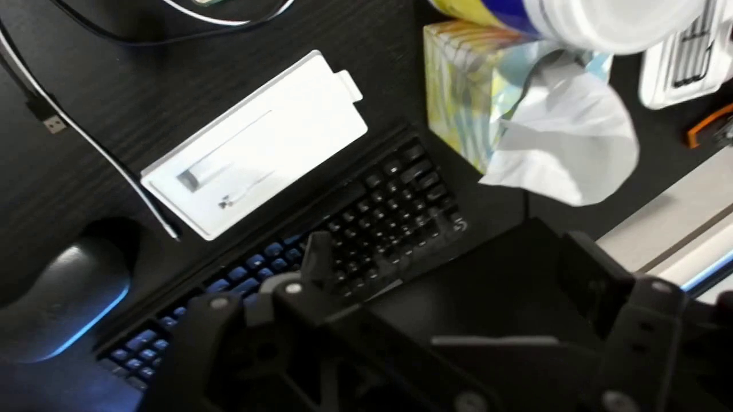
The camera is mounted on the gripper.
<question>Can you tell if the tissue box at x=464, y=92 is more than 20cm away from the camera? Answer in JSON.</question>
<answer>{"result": true}</answer>
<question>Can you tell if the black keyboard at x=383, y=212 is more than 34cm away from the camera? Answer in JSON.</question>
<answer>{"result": true}</answer>
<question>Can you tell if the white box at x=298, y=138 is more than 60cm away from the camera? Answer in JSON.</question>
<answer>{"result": false}</answer>
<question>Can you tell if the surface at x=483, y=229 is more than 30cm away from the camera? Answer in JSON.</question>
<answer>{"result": true}</answer>
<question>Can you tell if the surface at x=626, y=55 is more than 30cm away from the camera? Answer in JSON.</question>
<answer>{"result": true}</answer>
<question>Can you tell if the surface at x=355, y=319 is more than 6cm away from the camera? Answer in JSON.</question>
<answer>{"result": true}</answer>
